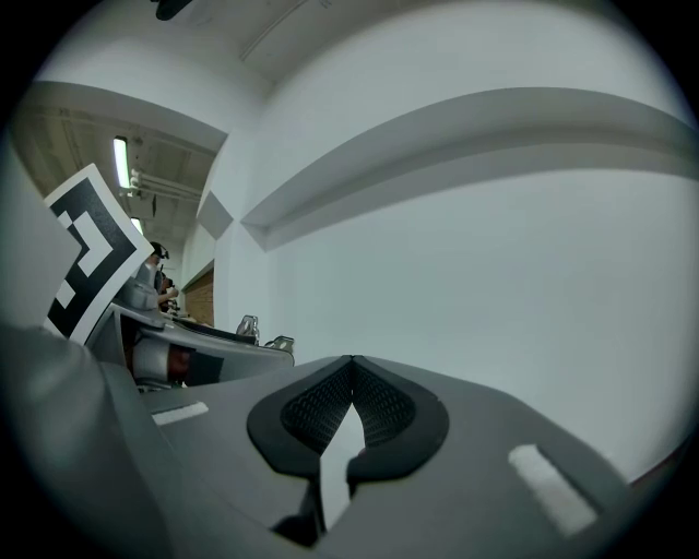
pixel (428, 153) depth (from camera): 0.366 meters
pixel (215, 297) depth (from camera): 0.787 meters
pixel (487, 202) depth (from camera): 0.294 meters
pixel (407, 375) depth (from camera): 0.077 meters
